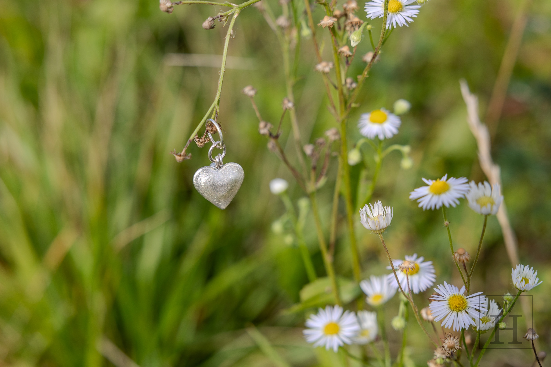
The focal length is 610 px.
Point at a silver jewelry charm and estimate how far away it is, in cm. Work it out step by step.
Pixel: (219, 175)
Endpoints: (215, 121), (221, 208)
Apparent size = √((221 − 215)² + (208 − 121)²) = 87 px
Actual size ≈ 2.6 cm
Depth = focal length × actual size ÷ apparent size = 610 × 2.6 ÷ 87 = 18.2 cm
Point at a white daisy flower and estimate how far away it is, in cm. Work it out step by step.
Pixel: (440, 192)
Endpoints: (411, 199), (468, 186)
Apparent size = √((468 − 411)² + (199 − 186)²) = 58 px
Actual size ≈ 1.8 cm
Depth = focal length × actual size ÷ apparent size = 610 × 1.8 ÷ 58 = 18.9 cm
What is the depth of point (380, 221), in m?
0.17
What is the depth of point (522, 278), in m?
0.16
